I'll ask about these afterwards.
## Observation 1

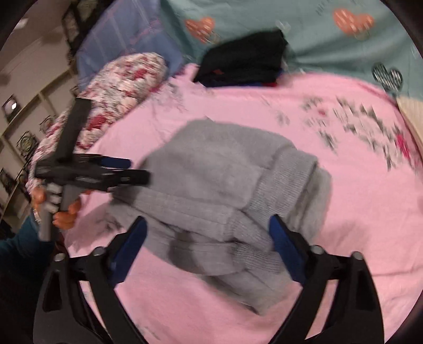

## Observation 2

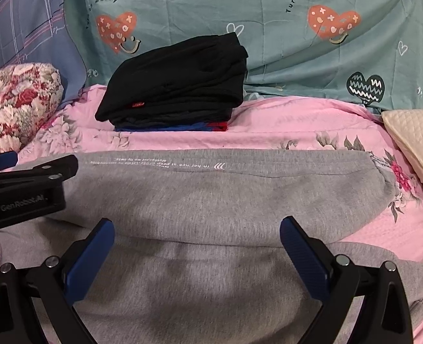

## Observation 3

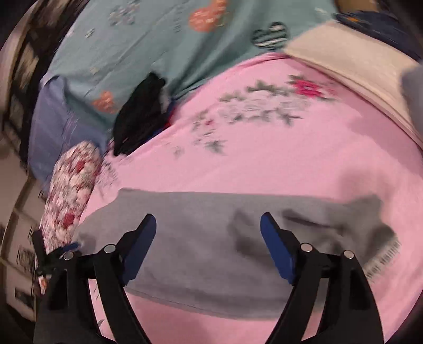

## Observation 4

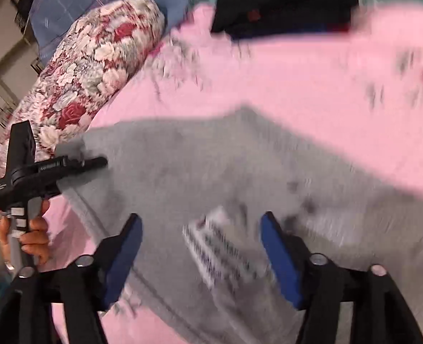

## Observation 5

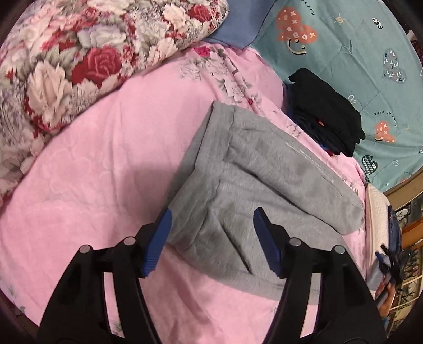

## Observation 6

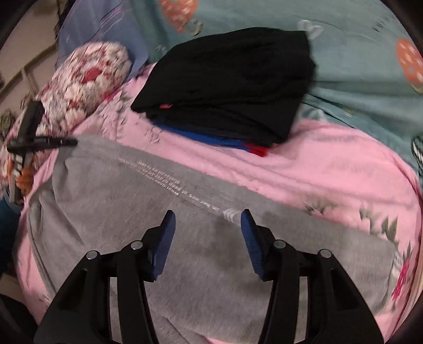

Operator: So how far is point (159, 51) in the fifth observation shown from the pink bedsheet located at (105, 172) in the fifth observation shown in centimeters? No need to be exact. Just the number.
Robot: 23
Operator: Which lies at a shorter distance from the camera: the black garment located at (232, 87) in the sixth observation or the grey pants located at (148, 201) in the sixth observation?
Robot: black garment
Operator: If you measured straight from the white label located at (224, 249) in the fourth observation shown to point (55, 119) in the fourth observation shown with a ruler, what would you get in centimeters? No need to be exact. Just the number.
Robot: 52
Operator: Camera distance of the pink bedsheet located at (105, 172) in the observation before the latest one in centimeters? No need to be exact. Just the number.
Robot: 16
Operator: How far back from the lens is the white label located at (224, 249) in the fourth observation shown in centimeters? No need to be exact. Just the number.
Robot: 18
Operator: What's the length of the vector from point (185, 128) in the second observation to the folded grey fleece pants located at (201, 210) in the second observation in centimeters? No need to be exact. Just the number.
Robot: 19
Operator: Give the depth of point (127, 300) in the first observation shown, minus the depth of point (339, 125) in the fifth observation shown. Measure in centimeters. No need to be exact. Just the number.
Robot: -19
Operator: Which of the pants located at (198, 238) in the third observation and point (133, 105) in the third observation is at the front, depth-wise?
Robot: pants located at (198, 238) in the third observation
